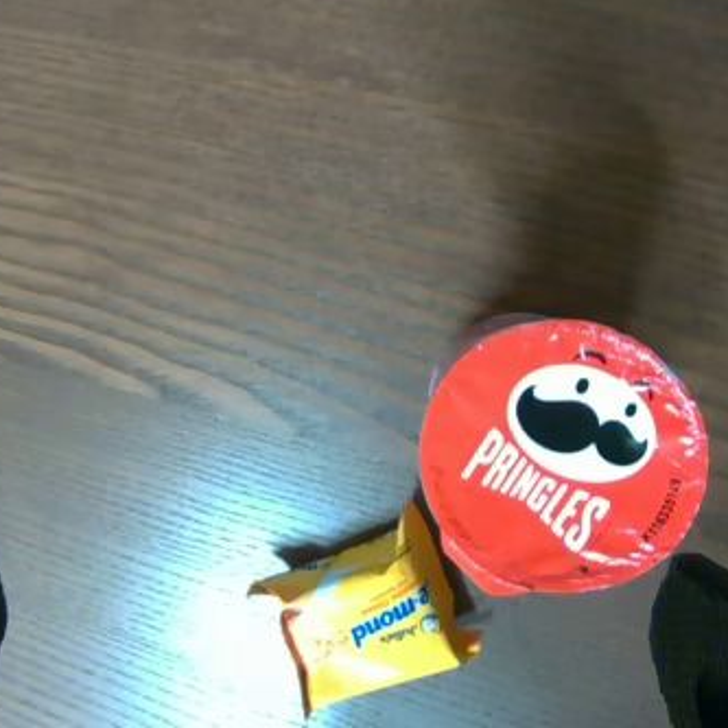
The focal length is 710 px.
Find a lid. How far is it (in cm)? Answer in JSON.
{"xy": [562, 442], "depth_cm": 18.1}
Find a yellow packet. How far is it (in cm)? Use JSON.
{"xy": [372, 632], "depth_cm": 26.2}
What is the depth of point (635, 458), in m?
0.177
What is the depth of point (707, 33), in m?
0.260
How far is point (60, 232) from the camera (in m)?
0.306
